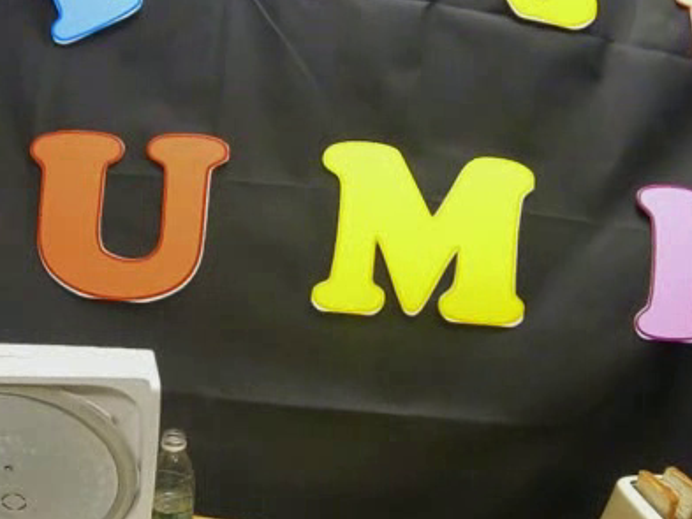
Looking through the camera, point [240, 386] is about 83.5cm away.
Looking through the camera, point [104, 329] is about 80.4cm away.
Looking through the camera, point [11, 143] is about 76.6cm away.
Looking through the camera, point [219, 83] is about 80.6cm away.
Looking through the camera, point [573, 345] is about 84.8cm away.
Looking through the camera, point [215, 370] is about 82.9cm away.
